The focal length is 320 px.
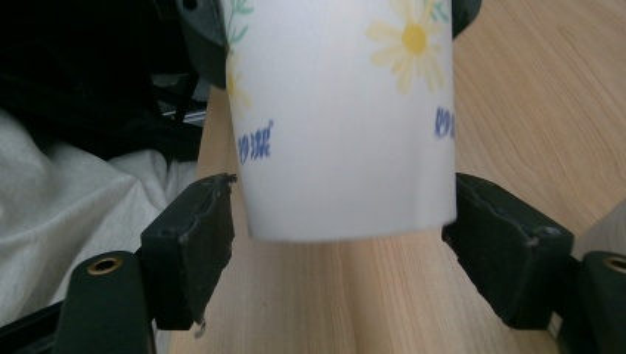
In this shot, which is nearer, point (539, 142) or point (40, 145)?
point (539, 142)

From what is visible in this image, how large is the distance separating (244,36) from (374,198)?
0.056 metres

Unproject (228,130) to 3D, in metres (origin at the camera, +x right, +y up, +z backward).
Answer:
(-0.078, 0.043, -0.298)

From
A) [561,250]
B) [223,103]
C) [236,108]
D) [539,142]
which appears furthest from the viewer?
[223,103]

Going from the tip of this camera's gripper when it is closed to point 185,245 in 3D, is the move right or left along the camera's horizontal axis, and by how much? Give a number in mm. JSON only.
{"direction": "left", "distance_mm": 35}

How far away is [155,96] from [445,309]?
1.046ft

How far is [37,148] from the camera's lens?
0.249 meters

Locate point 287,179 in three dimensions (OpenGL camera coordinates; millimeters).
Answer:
(-7, -1, -85)

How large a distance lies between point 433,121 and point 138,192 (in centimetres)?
24.1

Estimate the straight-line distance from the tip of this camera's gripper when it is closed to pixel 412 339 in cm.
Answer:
11.5

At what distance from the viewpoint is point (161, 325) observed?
2.74 inches

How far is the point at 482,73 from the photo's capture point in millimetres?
281

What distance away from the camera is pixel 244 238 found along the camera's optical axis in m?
0.231

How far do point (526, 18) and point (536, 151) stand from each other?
0.169 metres

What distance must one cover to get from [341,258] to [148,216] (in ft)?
0.484

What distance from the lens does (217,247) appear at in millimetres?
86

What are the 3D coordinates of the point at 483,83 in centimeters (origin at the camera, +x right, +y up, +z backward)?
(14.6, 8.0, -27.3)

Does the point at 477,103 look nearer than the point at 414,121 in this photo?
No

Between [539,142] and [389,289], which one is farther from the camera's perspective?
[539,142]

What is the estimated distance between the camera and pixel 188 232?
0.226 ft

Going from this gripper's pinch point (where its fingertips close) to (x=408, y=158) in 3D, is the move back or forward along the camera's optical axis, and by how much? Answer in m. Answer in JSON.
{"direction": "back", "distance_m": 0.028}

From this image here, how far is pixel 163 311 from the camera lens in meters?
0.069

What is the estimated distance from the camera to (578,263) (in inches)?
2.60

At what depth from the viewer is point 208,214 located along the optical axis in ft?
0.260

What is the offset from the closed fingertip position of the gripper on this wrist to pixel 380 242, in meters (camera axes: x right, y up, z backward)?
(0.036, -0.037, -0.099)

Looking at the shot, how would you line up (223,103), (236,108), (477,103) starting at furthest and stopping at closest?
(223,103) > (477,103) > (236,108)

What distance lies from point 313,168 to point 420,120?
31 mm
